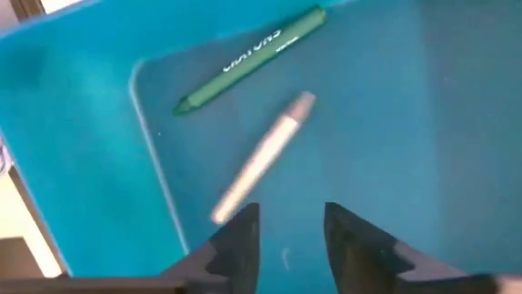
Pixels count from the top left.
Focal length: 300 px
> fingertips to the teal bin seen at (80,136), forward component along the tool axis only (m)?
0.038 meters.
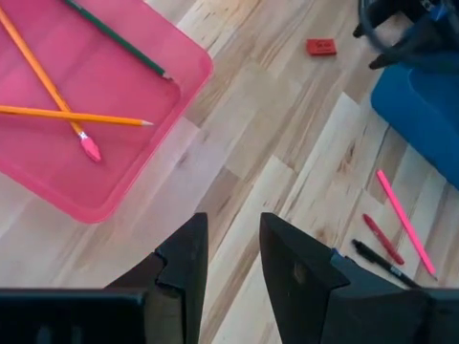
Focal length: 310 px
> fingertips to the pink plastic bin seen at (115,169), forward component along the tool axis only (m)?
0.196 meters.
